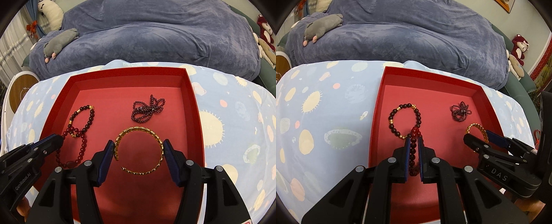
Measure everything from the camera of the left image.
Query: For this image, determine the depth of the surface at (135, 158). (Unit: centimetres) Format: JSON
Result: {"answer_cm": 14.2}
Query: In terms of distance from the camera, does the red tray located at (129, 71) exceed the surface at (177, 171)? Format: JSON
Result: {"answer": true}
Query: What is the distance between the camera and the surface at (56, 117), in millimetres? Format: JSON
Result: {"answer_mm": 165}
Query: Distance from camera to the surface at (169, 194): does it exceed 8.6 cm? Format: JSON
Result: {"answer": true}
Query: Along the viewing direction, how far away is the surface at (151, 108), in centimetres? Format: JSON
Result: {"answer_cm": 16.9}
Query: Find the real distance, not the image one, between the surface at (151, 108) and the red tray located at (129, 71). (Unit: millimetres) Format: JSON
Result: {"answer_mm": 77}
